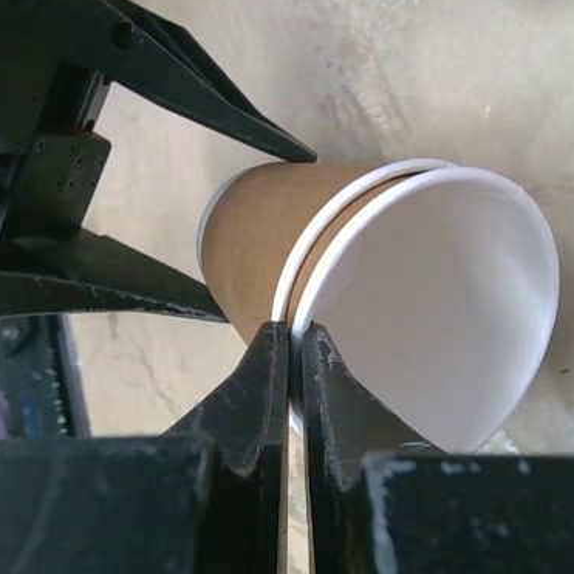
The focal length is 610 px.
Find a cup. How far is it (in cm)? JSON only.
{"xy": [421, 260], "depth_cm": 18.0}
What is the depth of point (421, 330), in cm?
18.6
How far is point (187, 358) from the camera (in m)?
0.366
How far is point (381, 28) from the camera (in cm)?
26.3
